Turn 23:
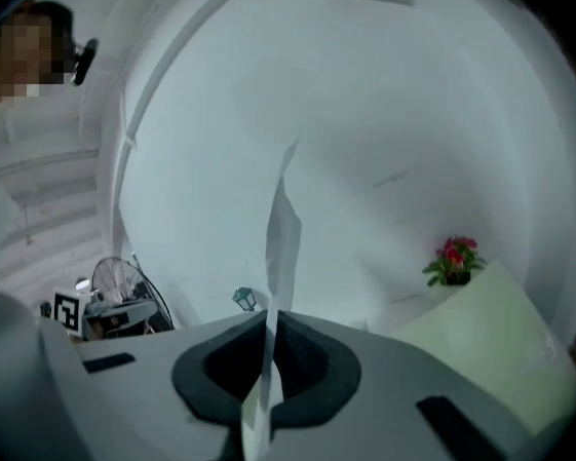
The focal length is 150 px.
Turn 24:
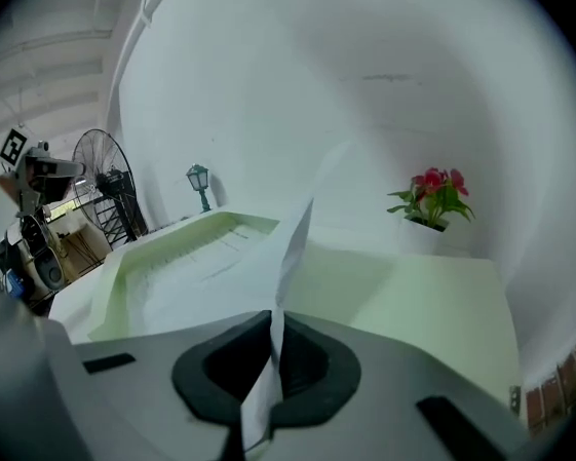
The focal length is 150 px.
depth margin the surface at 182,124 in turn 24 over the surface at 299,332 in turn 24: 397 mm
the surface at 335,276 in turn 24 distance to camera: 219 mm
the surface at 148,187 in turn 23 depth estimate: 741 mm
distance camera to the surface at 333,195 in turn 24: 327 mm
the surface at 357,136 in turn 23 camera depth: 304 mm
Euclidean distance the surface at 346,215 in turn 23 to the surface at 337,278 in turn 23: 173 mm
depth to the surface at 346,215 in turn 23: 358 mm
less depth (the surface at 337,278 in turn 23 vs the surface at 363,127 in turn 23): The surface at 363,127 in turn 23
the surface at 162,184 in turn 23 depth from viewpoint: 654 mm
